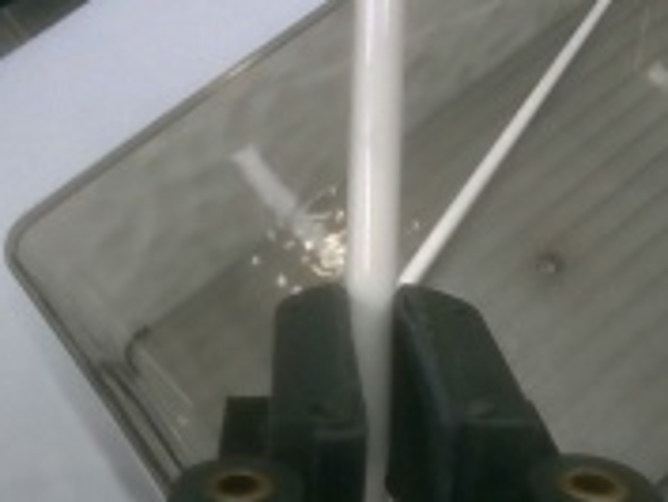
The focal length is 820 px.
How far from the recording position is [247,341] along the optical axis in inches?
10.69

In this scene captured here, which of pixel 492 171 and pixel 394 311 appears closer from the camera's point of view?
pixel 394 311

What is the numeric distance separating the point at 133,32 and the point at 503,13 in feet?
0.522

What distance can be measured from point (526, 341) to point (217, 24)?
0.628 feet

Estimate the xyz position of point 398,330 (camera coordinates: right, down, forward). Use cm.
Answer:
(0.7, 0.8, 8.7)

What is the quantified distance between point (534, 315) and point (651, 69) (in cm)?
10.5

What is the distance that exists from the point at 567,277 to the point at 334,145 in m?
0.089

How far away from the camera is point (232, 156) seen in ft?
0.832

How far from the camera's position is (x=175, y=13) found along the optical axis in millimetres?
360

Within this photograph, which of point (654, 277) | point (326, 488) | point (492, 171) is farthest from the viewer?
point (492, 171)

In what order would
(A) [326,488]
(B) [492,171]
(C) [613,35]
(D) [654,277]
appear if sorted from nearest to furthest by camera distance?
(A) [326,488] < (D) [654,277] < (B) [492,171] < (C) [613,35]

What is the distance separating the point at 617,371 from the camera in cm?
24.6

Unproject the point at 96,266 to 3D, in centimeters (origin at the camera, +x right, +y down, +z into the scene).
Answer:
(-7.2, 0.5, 24.6)

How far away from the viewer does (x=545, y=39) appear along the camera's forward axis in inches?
12.29

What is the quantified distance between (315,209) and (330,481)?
22.6 cm

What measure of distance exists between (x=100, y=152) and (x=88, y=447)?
122mm

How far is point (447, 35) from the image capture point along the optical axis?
28.4 centimetres

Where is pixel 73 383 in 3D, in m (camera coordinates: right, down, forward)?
(-0.090, 0.046, 0.276)

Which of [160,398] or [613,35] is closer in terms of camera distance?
[160,398]

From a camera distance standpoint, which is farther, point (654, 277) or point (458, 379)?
point (654, 277)

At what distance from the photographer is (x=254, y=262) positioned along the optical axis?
28.7 cm

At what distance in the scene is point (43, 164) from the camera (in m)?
0.327

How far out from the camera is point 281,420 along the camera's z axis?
2.81 inches
